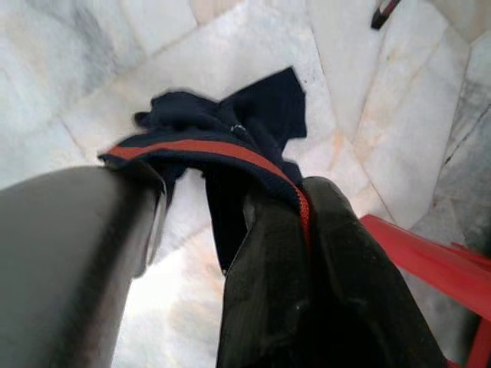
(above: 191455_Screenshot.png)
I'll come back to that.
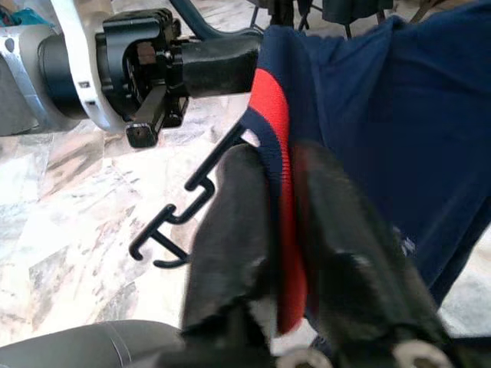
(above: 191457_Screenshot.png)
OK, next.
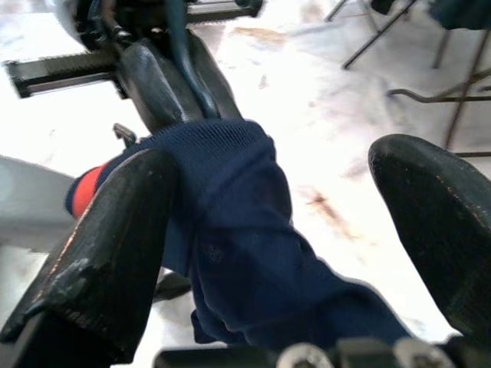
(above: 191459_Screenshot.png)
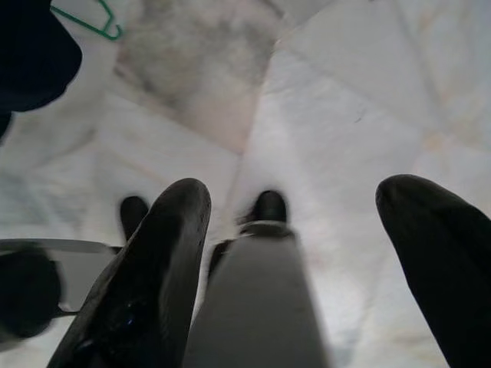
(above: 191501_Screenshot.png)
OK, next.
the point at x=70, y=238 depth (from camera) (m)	0.620
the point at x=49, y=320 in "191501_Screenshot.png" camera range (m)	0.291
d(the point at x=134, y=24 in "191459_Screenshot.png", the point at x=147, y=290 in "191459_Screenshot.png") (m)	0.113
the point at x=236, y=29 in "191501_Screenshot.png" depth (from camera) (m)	0.575
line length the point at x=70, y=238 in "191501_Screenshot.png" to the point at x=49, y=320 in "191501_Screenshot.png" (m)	0.370
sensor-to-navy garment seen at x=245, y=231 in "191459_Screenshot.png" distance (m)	0.112
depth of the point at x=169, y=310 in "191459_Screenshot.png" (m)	0.855
